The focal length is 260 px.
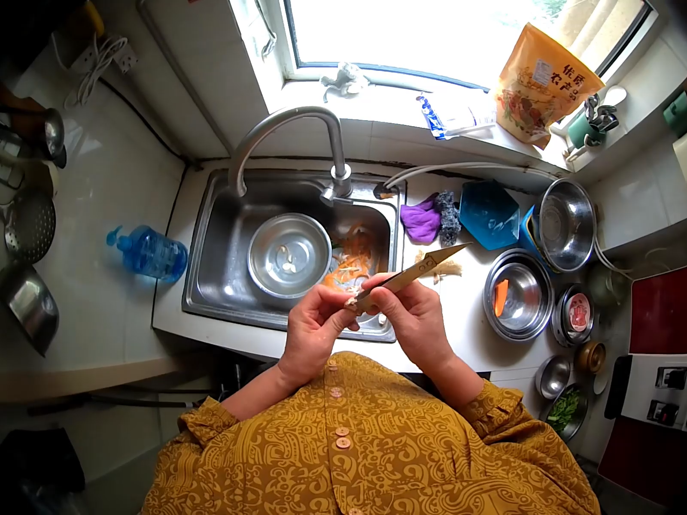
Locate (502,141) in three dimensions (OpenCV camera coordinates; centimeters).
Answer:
(39.6, -29.3, 52.7)

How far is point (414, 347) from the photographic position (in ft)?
0.865

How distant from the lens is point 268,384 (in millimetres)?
283

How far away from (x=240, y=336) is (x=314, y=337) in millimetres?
429

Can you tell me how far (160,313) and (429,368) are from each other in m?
0.755

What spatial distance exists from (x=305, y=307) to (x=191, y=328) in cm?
52.4

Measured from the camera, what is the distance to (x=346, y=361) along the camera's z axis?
18.00 inches

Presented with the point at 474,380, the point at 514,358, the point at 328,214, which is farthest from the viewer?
the point at 328,214

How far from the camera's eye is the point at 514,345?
610mm

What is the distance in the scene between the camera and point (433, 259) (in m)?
0.260

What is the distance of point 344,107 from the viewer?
548 mm

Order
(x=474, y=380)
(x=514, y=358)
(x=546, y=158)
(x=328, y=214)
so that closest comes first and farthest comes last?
(x=474, y=380) → (x=546, y=158) → (x=514, y=358) → (x=328, y=214)

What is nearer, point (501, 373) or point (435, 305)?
point (435, 305)

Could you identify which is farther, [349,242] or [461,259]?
[349,242]

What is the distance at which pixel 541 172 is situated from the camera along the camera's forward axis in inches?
22.31

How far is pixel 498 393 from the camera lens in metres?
0.273

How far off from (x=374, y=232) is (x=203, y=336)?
59.6 centimetres

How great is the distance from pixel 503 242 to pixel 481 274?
4.70 inches

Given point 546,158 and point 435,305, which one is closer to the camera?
point 435,305

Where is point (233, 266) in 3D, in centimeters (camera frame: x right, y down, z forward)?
(-37.0, 2.9, 83.2)

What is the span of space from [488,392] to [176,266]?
0.780 meters

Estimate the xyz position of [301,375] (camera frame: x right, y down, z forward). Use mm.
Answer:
(-49, 137, 284)

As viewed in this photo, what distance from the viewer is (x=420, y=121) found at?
535 mm
